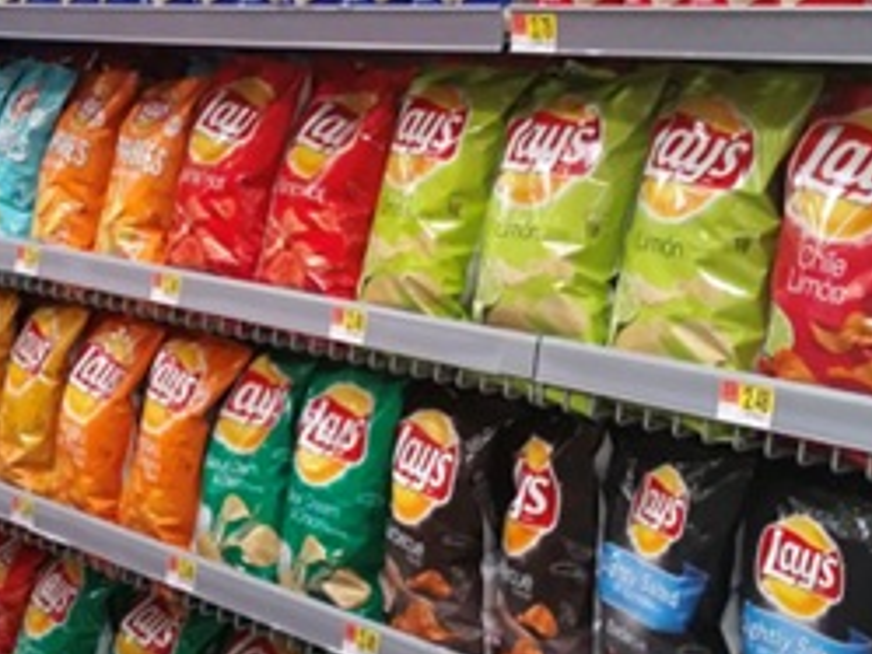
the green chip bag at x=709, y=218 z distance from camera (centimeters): 197.0
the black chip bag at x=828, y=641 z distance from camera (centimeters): 188.5
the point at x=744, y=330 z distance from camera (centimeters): 194.7
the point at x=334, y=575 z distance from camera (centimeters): 233.4
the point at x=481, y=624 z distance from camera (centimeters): 222.9
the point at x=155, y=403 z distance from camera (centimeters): 257.7
